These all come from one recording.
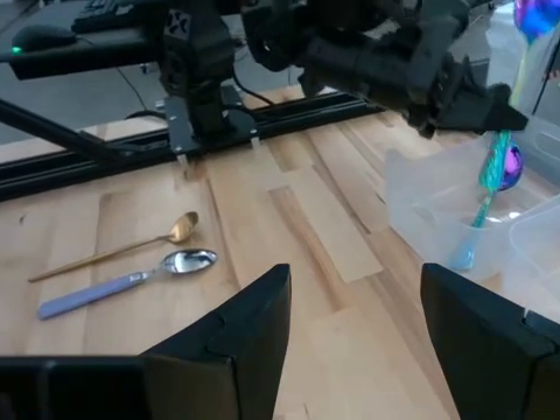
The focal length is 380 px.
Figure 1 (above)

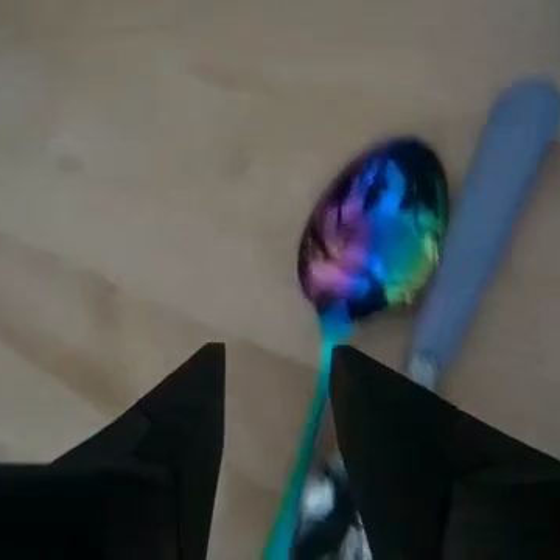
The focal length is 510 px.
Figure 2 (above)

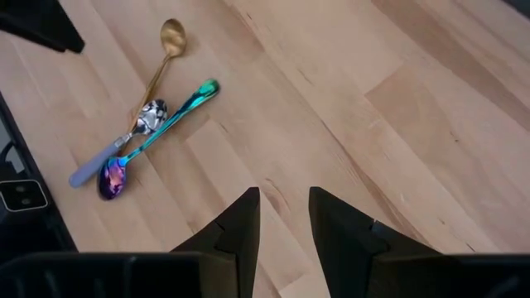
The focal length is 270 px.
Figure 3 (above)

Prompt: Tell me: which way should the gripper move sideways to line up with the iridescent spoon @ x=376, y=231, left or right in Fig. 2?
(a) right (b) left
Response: a

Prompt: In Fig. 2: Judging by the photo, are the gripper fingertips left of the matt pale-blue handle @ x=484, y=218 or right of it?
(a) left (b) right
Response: a

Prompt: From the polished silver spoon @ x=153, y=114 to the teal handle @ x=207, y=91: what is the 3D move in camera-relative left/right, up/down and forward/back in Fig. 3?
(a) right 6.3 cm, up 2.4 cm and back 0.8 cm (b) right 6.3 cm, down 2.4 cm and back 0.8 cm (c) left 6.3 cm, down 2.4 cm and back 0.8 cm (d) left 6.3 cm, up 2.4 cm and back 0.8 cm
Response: a

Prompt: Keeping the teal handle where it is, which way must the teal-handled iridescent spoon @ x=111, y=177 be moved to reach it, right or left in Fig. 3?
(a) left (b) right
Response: b

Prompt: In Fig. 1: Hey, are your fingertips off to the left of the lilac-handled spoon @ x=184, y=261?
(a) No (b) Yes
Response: a

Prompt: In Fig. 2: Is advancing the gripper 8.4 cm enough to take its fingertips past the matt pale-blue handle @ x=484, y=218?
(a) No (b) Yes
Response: b

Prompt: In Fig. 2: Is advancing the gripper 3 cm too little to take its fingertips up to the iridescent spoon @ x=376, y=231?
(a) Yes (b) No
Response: a

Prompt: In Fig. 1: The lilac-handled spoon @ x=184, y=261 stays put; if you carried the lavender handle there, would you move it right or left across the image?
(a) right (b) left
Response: a

